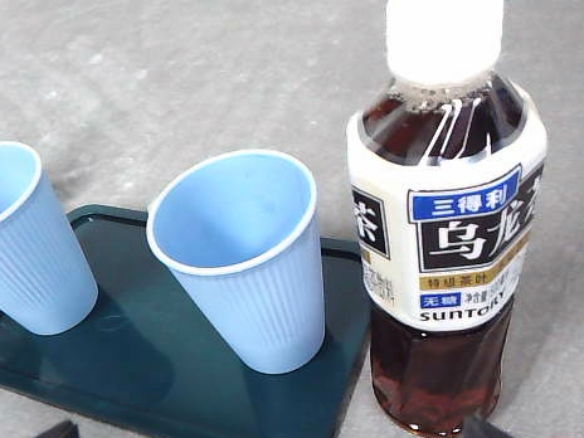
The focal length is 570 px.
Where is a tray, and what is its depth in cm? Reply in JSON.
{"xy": [144, 365], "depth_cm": 35.5}
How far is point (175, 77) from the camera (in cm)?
56.8
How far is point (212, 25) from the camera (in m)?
0.62
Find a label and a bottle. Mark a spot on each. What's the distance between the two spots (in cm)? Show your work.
Label: pixel (443, 229), depth ≈ 17.5 cm
Bottle: pixel (446, 154), depth ≈ 16.3 cm
Gap in the image plane ≈ 2.0 cm
Depth gap = 17.5 - 16.3 = 1.2 cm
Total distance = √(gap in the image plane² + depth gap²) = √(2.0² + 1.2²) = 2.3 cm
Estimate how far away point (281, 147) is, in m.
0.47
